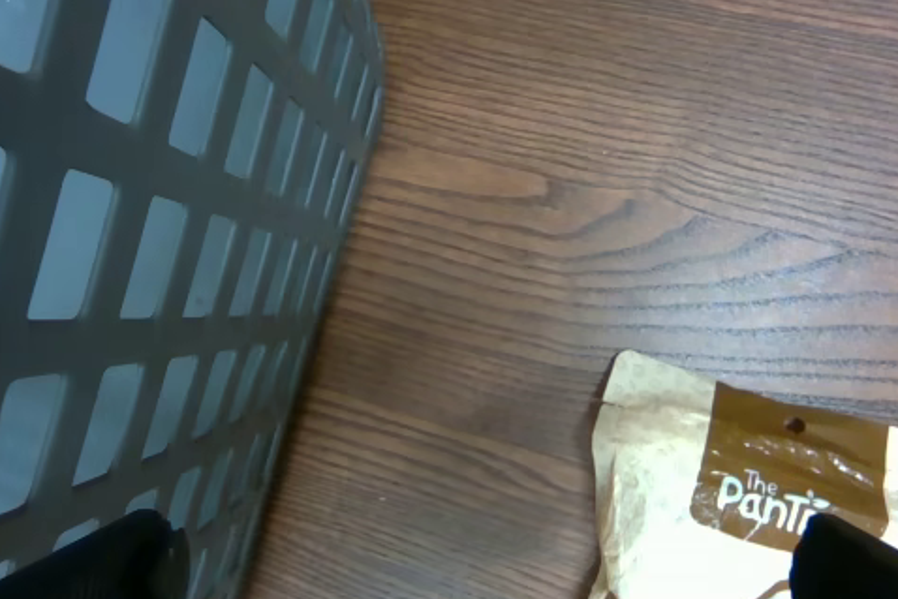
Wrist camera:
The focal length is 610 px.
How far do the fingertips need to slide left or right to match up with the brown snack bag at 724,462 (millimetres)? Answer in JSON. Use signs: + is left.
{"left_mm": -101}

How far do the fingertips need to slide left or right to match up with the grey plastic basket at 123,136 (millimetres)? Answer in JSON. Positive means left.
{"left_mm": 69}

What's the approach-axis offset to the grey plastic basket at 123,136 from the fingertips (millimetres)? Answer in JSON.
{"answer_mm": 56}

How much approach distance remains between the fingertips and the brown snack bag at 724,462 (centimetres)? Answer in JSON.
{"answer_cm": 12.3}

